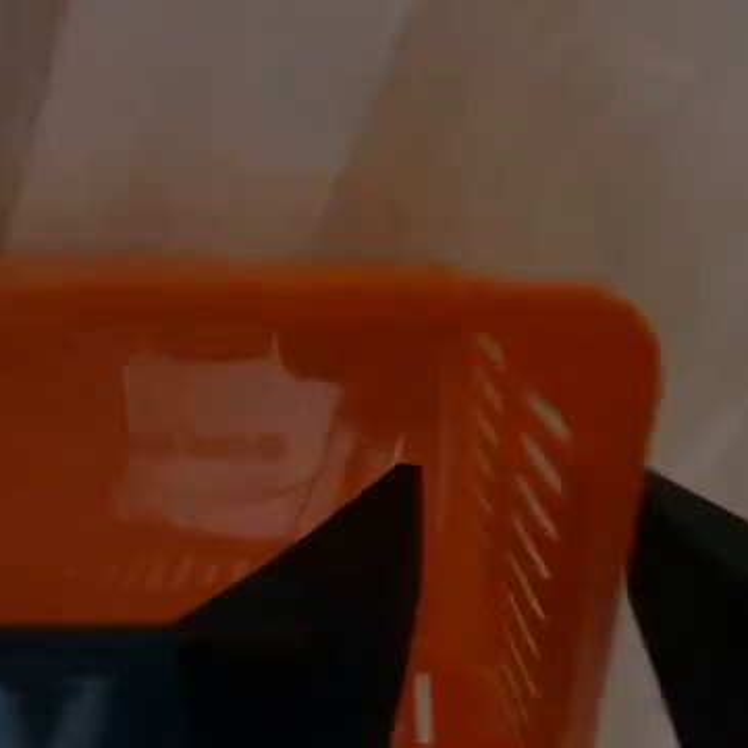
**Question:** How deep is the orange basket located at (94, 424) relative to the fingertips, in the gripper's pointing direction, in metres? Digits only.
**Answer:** 0.017

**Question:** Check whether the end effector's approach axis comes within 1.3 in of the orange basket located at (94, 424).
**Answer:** no

